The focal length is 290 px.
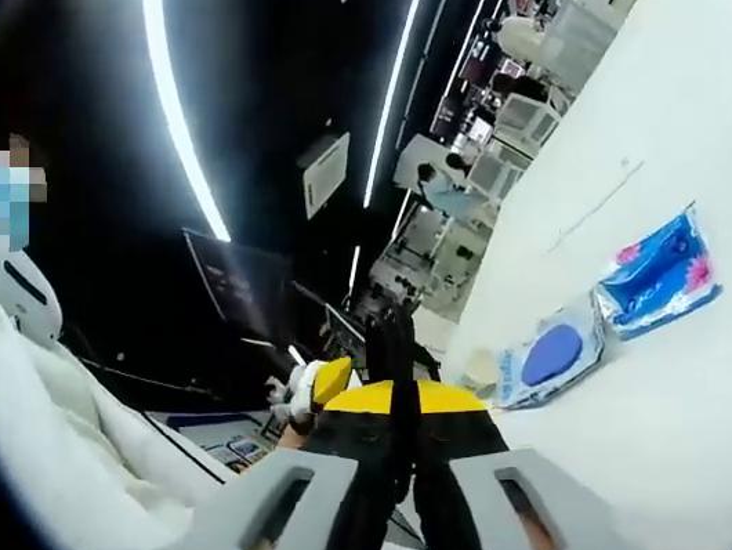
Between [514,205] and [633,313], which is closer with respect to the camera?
[633,313]

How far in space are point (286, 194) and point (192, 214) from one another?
1309mm

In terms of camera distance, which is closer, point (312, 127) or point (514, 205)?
point (514, 205)

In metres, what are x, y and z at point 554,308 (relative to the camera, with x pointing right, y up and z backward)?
(0.283, -0.058, -0.374)

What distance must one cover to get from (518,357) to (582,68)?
59.30 inches

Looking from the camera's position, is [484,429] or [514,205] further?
[514,205]

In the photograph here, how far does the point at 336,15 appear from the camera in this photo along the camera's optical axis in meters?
2.072

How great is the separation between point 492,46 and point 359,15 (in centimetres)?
155.3

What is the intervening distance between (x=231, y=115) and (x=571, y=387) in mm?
2724

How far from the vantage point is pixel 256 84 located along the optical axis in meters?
2.036

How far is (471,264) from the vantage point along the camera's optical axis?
4868mm

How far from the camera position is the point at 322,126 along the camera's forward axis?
3154 millimetres

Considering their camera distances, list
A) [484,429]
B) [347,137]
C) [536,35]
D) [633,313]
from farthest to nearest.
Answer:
[347,137] > [536,35] > [633,313] > [484,429]

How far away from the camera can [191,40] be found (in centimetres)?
125.3

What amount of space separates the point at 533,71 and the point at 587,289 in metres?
2.971

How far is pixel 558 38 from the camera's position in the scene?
0.852 m

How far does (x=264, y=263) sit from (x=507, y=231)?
2.547 ft

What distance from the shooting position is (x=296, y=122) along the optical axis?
278.0 centimetres

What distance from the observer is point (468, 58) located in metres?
2.553

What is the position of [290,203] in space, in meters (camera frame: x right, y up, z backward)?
(-0.978, 0.893, -3.574)

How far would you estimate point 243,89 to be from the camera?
196.8 centimetres

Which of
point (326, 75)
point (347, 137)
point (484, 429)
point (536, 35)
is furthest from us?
point (347, 137)

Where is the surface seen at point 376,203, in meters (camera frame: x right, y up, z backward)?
(0.186, 1.337, -5.365)
